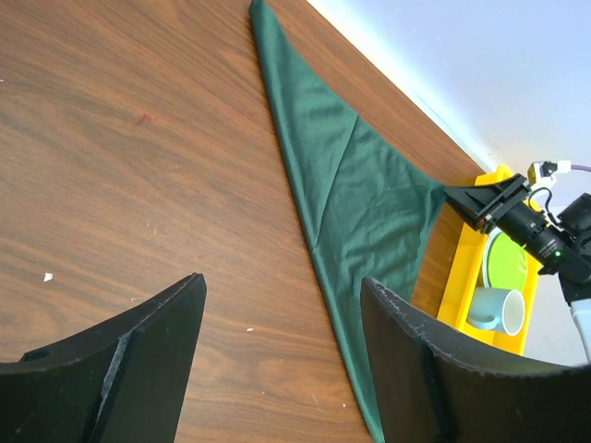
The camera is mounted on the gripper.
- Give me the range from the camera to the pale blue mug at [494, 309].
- 64.4 cm
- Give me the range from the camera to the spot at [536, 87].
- 59.4 cm
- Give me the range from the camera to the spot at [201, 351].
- 43.0 cm
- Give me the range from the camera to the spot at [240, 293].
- 46.2 cm
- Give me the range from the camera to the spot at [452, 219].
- 73.1 cm
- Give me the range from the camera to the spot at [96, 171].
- 37.3 cm
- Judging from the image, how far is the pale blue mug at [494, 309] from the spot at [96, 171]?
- 65.9 cm
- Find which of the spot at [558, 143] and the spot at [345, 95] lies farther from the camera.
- the spot at [558, 143]
